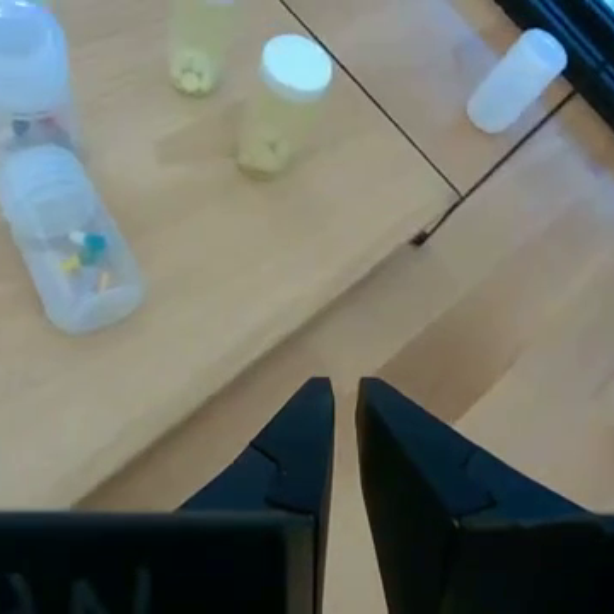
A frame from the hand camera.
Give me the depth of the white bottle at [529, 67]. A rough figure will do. 13 in.
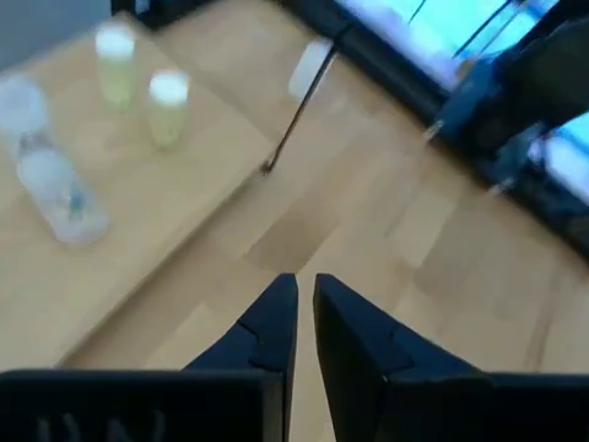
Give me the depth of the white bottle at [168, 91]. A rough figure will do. 11 in.
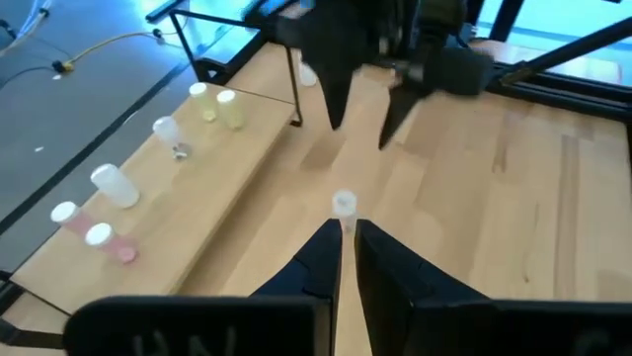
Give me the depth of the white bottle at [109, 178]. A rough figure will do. 16 in.
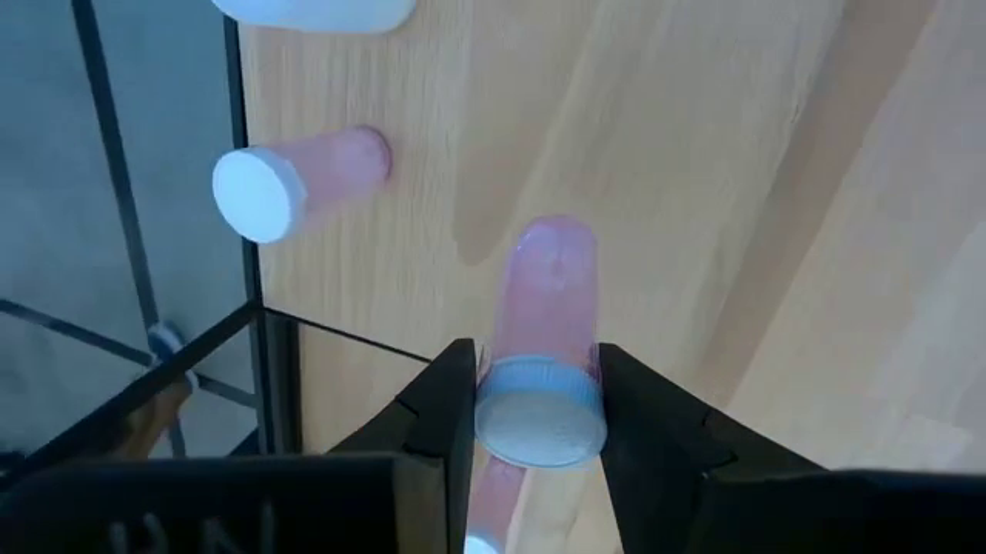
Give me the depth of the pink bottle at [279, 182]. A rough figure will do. 5 in.
